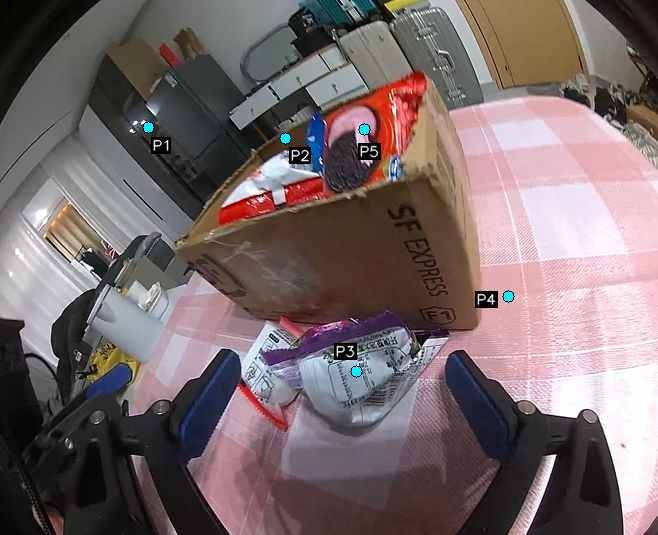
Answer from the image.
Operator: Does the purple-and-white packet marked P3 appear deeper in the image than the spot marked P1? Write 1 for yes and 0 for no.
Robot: 0
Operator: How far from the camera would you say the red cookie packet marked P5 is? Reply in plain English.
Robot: The red cookie packet marked P5 lies at roughly 11.4 centimeters from the camera.
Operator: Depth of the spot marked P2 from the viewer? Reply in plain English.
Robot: Judging by eye, the spot marked P2 is 27.8 centimeters from the camera.
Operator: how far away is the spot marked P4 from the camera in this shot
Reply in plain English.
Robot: The z-distance from the camera to the spot marked P4 is 14.0 centimeters.
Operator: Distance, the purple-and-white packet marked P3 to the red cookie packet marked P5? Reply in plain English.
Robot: From the purple-and-white packet marked P3 to the red cookie packet marked P5 it is 11.2 centimeters.
